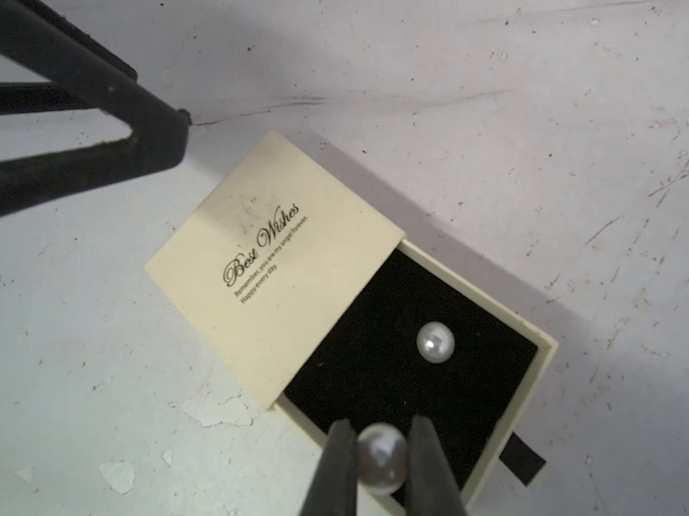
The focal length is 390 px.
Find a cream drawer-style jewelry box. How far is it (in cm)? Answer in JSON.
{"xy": [301, 282], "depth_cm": 15.3}
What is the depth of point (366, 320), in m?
0.160
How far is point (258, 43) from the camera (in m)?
0.251
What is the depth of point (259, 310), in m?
0.151
